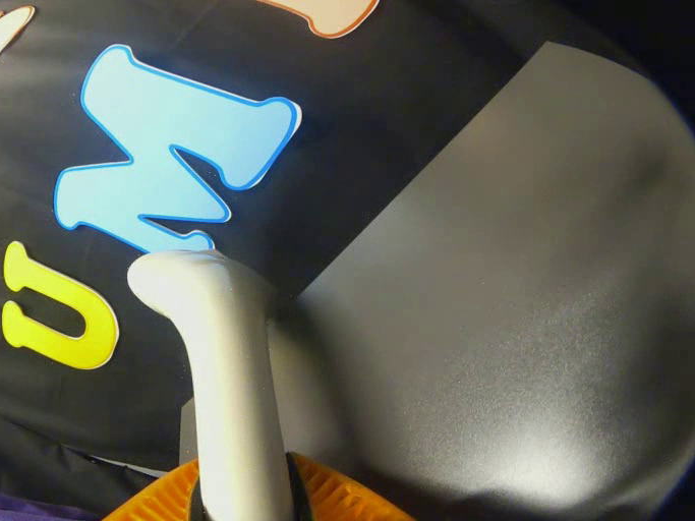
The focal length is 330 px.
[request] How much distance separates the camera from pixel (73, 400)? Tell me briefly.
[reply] I'd say 54.1 centimetres.
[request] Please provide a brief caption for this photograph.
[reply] Letter cutouts beside a grey panel
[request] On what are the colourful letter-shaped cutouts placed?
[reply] A black surface
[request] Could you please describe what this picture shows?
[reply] A smooth white object with a bent, rounded end extends up from orange ribbed parts at the bottom edge, in front of a black surface bearing colourful letter-shaped cutouts and a shiny grey panel.
